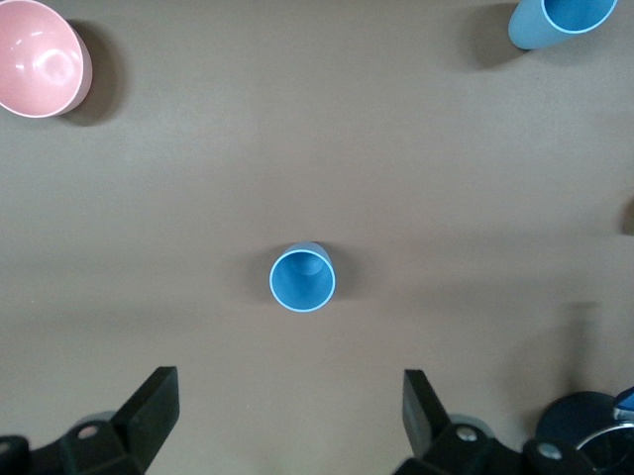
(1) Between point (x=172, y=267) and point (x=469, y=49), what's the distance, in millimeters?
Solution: 511 mm
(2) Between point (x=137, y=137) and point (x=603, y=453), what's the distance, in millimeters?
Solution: 782 mm
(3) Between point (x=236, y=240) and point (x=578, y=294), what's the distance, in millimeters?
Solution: 507 mm
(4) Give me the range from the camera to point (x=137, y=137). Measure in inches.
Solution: 21.0 in
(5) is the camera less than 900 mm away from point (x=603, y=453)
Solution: yep
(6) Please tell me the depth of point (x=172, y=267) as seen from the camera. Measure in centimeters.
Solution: 57.0 cm
